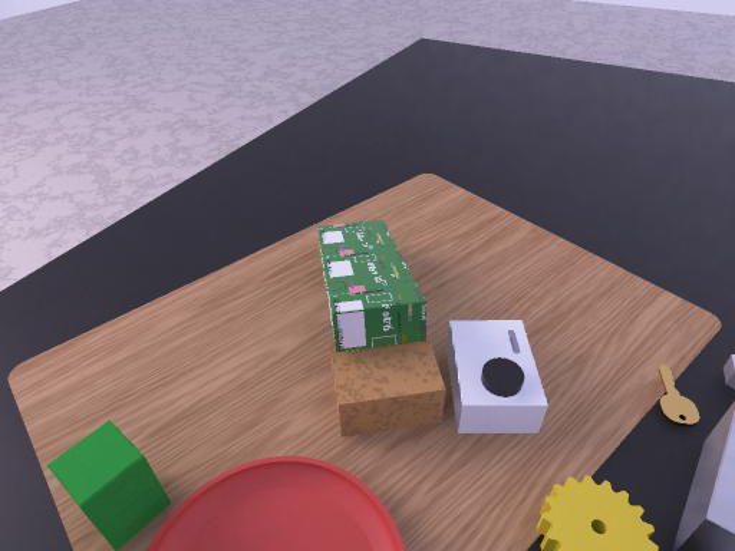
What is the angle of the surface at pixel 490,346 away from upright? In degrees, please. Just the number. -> 90
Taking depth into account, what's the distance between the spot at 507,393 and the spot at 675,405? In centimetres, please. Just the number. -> 11.6
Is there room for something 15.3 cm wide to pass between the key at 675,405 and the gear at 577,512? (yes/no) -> No
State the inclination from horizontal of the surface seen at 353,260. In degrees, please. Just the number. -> 14
